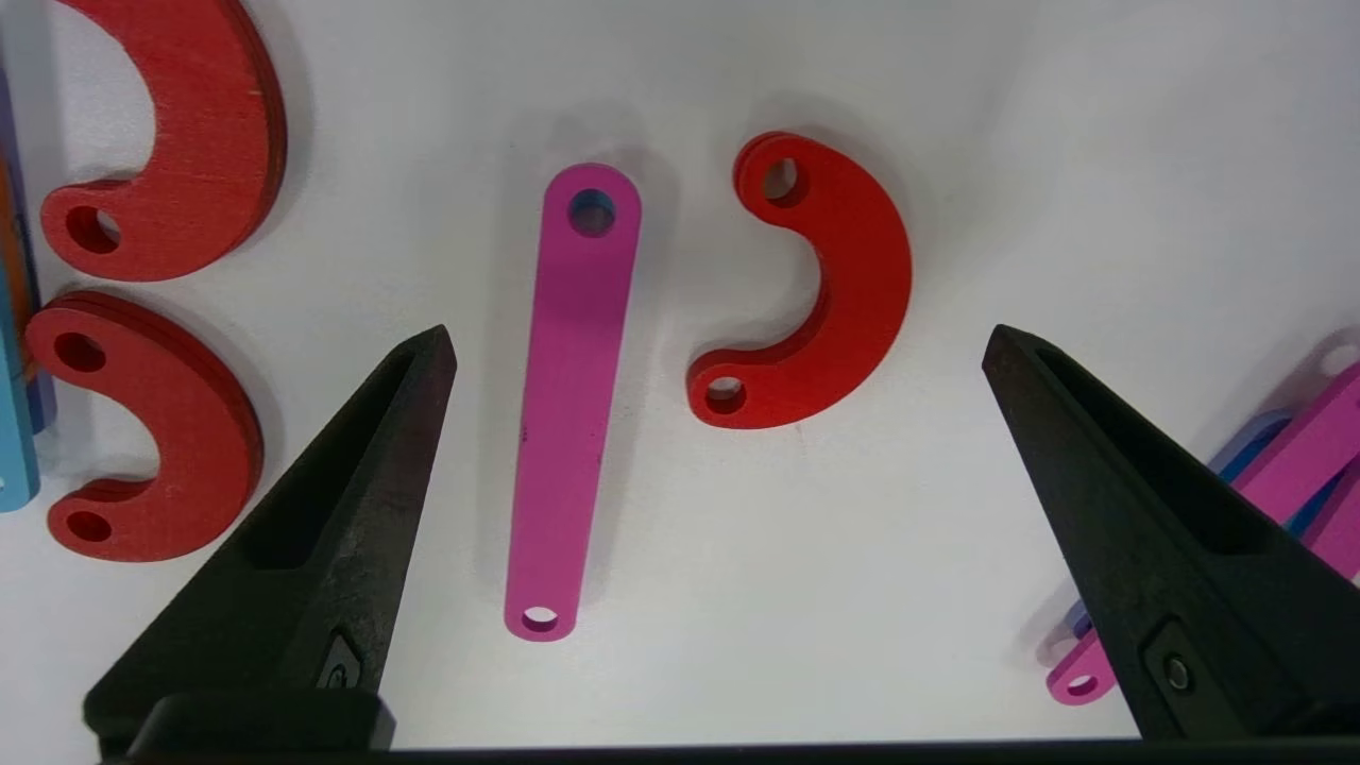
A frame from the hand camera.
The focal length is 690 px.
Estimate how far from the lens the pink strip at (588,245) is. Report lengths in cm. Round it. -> Its depth is about 14 cm.
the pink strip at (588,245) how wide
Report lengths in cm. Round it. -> Something like 2 cm.
